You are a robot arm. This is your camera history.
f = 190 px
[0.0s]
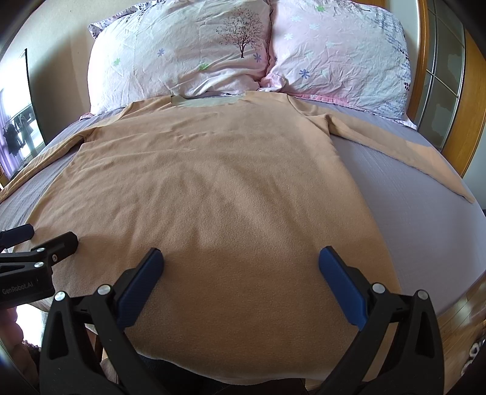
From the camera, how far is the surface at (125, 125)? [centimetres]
Approx. 27.7 cm.
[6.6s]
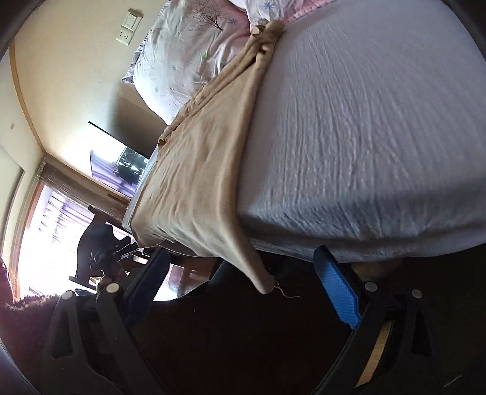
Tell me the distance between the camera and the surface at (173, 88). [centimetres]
Approx. 49.8 cm.
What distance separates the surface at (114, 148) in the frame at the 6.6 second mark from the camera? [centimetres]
Approx. 208.5 cm.
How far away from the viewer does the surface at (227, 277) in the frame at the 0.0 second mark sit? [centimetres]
Approx. 10.9 cm.
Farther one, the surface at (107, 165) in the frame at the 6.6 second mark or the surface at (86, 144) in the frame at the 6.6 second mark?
The surface at (107, 165) in the frame at the 6.6 second mark.
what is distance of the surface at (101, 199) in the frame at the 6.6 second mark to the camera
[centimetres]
Approx. 289.6 cm.
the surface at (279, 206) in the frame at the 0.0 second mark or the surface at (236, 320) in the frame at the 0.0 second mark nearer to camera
The surface at (236, 320) in the frame at the 0.0 second mark.
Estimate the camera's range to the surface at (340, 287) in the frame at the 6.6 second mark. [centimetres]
Approx. 7.5 cm.
